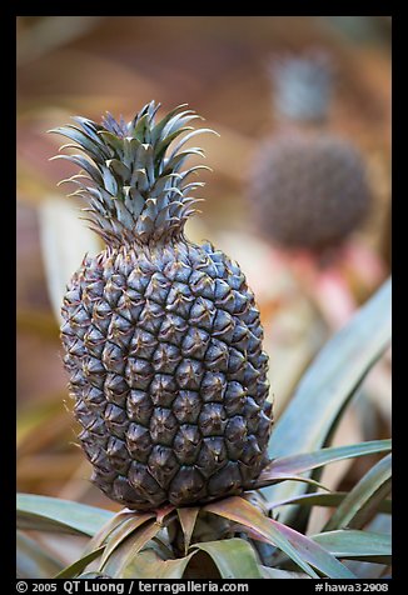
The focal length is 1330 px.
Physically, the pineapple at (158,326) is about 228 millimetres in length.
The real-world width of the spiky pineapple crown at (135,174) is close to 86 millimetres.
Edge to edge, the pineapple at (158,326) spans 114 millimetres.
